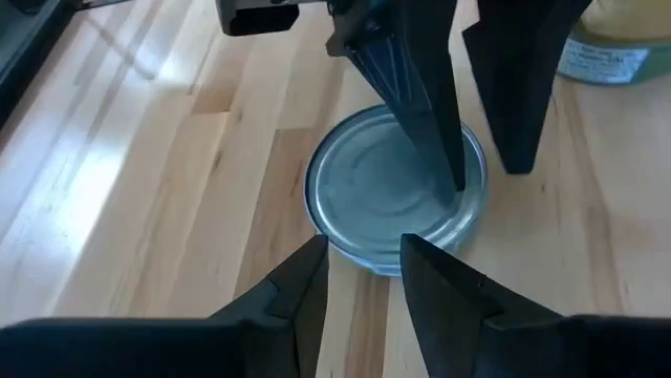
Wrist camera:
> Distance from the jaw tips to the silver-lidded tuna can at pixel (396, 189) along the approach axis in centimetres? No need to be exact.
5
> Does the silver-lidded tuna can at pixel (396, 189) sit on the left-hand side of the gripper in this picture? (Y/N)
N.
